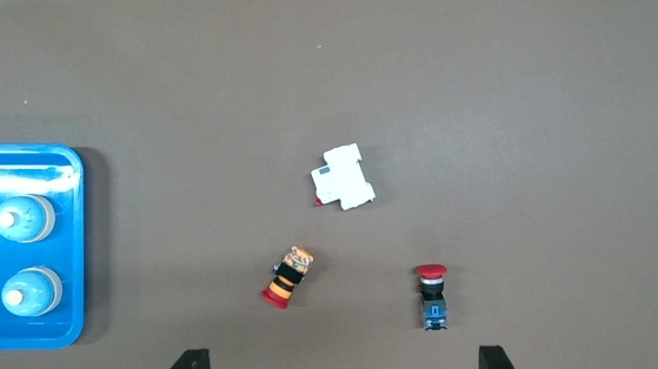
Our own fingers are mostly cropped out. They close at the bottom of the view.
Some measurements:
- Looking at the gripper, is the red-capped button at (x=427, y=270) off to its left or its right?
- Right.
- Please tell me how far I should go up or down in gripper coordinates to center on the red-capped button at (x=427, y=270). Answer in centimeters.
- Down by 9.0 centimeters.
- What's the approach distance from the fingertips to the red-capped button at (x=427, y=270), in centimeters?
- ~40.5 centimeters.
